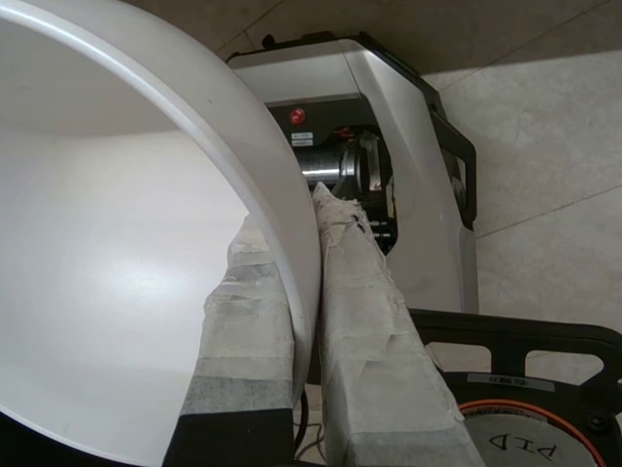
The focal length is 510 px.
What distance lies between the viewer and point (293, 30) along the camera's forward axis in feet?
3.623

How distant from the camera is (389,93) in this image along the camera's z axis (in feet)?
2.888

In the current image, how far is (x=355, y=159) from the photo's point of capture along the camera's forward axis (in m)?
0.973

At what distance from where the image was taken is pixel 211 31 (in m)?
1.156

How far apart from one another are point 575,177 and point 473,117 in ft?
0.779

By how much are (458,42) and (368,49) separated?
268 mm

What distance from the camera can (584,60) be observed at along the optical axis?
3.254 ft

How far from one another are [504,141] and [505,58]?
165 millimetres

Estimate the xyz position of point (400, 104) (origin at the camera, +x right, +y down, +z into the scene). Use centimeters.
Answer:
(15.0, -21.9, 88.7)

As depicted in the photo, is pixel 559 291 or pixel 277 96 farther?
pixel 559 291

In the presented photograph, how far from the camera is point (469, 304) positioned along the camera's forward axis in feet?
3.312

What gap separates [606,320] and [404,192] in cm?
60.6

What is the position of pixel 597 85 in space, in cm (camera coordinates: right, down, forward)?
(53.1, -27.6, 100.6)

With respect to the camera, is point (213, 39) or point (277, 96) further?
point (213, 39)

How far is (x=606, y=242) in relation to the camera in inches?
44.25

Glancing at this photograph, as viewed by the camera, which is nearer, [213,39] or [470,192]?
[470,192]

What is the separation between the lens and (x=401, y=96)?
0.882 metres
